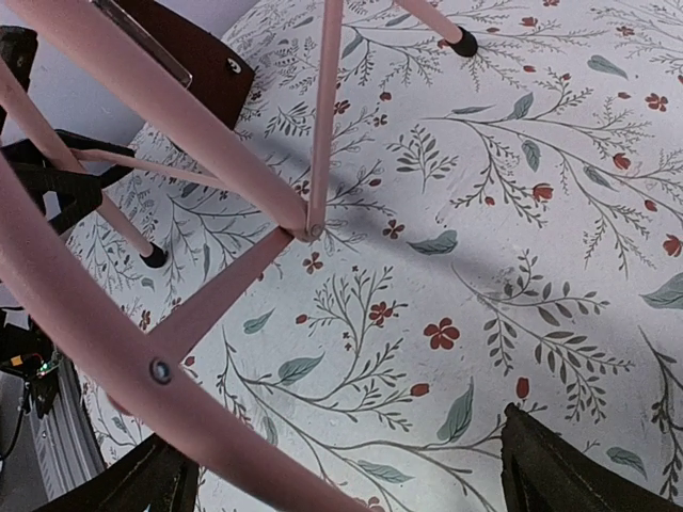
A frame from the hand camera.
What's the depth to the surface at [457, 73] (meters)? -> approx. 0.238 m
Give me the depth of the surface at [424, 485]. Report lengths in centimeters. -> approx. 14.3 cm
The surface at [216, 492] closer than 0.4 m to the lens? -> yep
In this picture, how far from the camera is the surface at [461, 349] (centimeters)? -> approx. 16.4 cm
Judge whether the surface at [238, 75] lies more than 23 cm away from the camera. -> yep
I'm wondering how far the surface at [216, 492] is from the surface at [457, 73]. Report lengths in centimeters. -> approx. 33.4 cm
